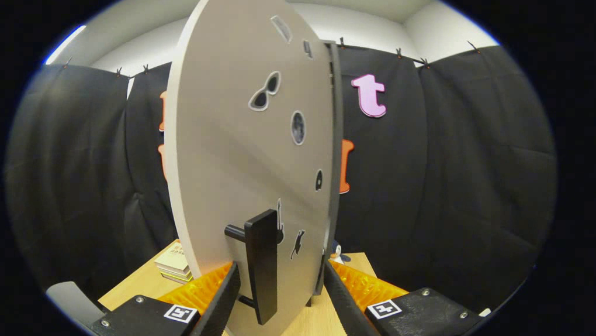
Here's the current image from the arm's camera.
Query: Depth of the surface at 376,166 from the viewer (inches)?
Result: 34.5 inches
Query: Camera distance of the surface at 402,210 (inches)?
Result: 34.8 inches
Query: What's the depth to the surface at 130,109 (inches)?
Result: 30.3 inches
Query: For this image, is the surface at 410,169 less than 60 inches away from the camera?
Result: Yep
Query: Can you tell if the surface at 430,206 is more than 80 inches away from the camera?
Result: Nope
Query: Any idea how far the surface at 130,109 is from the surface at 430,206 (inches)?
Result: 72.9 inches
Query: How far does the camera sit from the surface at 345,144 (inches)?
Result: 34.4 inches
